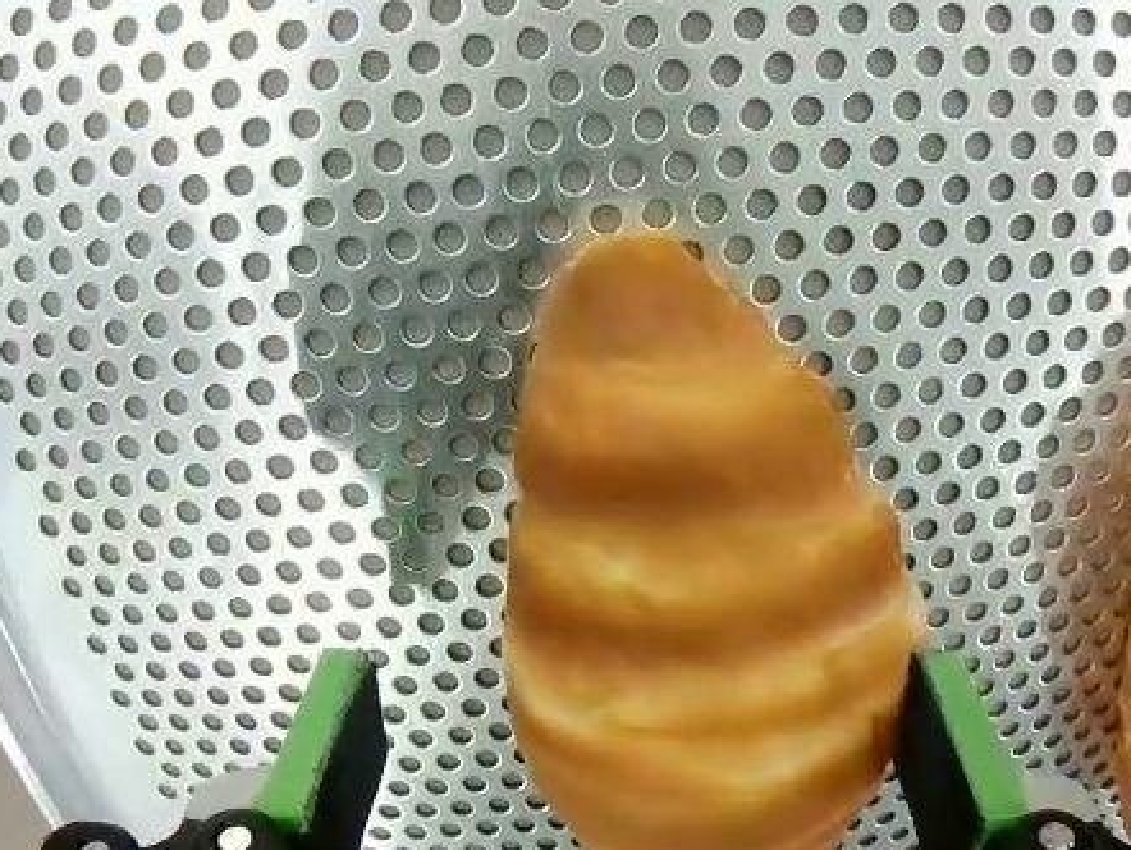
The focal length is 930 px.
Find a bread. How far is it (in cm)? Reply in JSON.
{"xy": [710, 633], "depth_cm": 12.0}
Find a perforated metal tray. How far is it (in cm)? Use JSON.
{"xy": [239, 101], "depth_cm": 12.9}
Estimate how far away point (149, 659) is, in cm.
16.5
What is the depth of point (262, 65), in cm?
12.6
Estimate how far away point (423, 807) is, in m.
0.183
